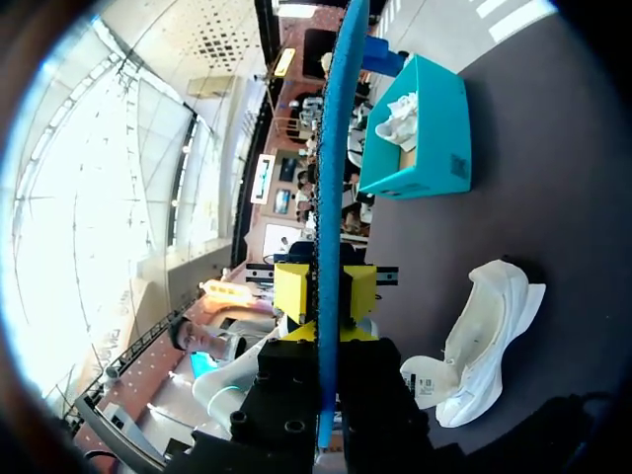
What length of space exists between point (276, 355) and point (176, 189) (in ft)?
20.721

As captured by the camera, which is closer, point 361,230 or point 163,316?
point 361,230

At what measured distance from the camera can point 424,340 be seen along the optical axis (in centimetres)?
41.5

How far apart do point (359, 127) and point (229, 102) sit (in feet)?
14.375

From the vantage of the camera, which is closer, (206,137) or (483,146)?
(483,146)

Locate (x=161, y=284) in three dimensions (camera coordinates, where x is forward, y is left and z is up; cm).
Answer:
(409.1, 445.2, -110.7)

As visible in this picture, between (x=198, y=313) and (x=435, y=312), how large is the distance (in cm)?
504.0

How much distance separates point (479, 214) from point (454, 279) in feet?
0.457

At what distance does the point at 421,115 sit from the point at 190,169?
648.5 centimetres

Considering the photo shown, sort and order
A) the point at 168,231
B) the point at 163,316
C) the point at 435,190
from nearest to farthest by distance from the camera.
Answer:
the point at 435,190 → the point at 163,316 → the point at 168,231

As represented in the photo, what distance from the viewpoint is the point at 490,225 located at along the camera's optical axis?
283 millimetres

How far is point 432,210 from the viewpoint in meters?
0.474

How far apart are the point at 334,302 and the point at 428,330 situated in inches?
17.68

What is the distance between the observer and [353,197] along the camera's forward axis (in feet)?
7.445

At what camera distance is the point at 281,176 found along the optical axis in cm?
677.2

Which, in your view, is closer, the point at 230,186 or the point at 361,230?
the point at 361,230

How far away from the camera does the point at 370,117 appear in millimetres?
626

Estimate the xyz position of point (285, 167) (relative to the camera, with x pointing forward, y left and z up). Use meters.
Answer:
(6.721, 1.509, 2.603)

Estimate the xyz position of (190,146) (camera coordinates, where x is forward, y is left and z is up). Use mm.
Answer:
(4548, 4044, 2793)

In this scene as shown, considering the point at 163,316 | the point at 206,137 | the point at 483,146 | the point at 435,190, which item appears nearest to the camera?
the point at 483,146

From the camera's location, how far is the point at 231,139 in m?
5.653

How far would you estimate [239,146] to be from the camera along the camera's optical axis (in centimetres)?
613.4

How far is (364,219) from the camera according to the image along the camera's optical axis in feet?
8.157
